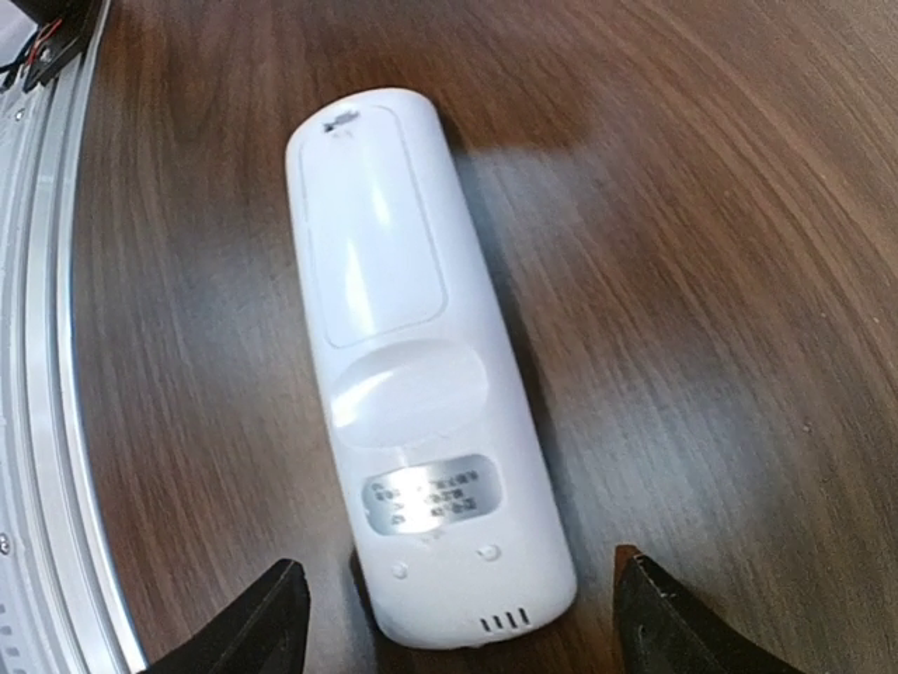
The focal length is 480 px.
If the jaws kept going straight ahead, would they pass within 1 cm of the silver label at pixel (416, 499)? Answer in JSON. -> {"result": false}
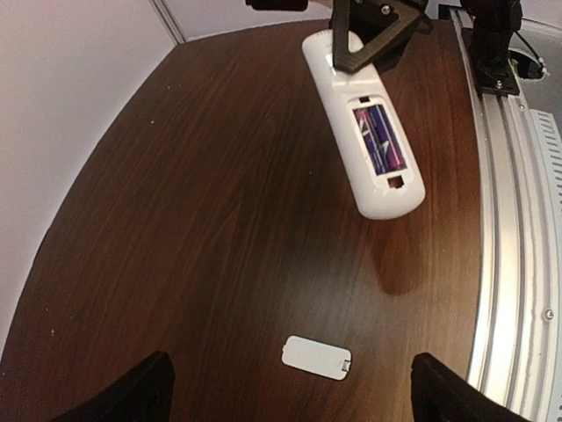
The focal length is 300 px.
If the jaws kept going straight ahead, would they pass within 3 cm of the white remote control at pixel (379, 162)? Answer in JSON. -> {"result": false}
